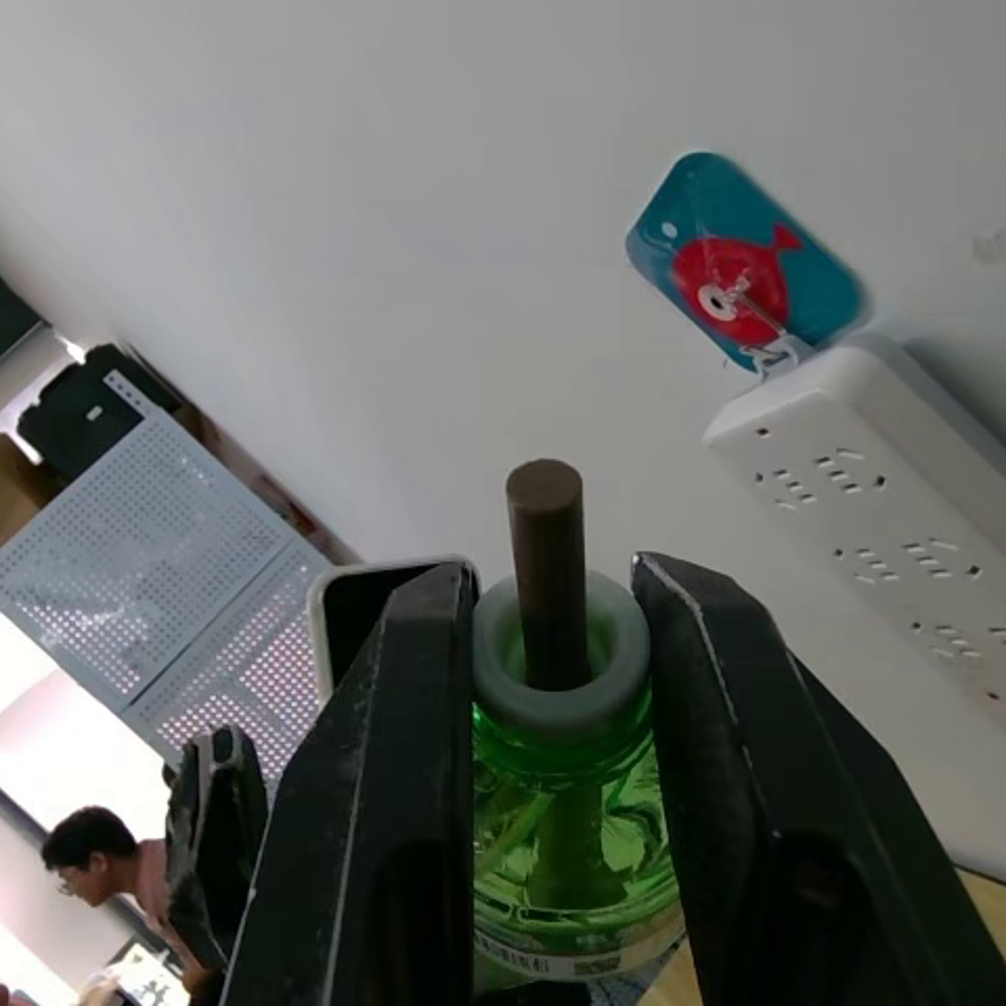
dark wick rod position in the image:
(543, 539)
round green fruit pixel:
Not in this picture.
